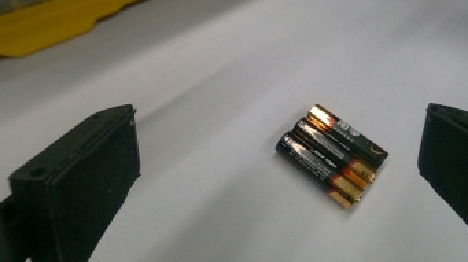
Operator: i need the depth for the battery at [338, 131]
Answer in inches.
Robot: 6.8
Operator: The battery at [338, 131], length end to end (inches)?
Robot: 1.9
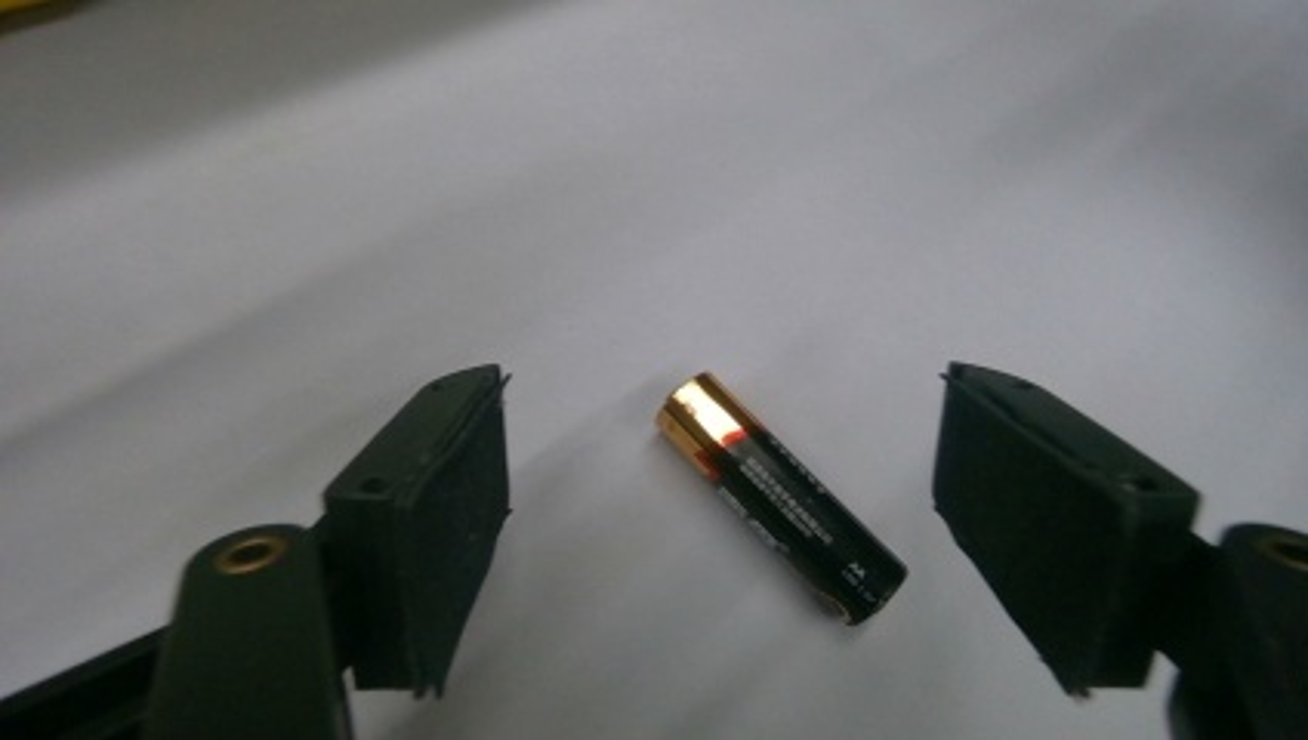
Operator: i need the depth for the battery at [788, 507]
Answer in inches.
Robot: 4.6
